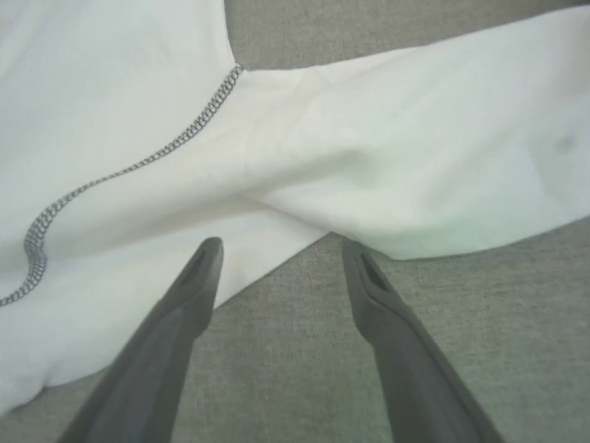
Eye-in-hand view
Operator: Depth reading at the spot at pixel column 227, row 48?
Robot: approximately 5.9 in
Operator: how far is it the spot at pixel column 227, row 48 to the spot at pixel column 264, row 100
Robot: approximately 1.7 in
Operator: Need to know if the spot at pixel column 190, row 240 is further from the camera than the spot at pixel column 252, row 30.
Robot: no
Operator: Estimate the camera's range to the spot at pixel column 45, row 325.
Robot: approximately 4.8 in
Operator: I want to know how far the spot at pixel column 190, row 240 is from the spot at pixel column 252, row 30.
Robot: approximately 4.6 in
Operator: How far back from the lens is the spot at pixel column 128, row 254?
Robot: approximately 5.0 in
